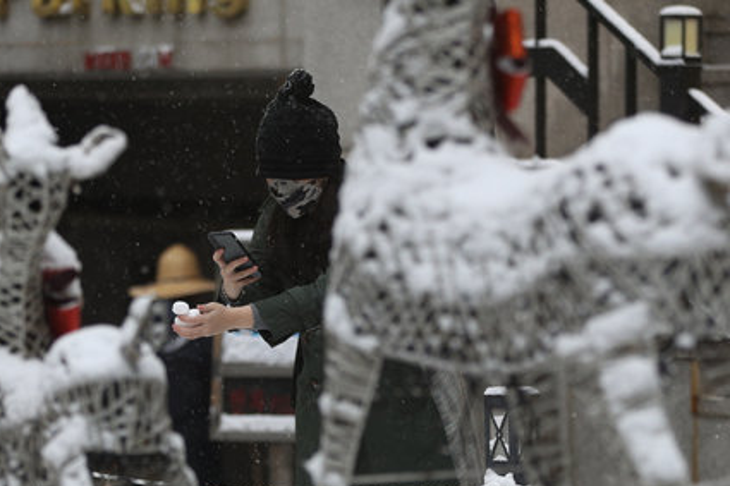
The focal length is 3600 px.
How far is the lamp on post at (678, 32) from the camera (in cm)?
1695.3
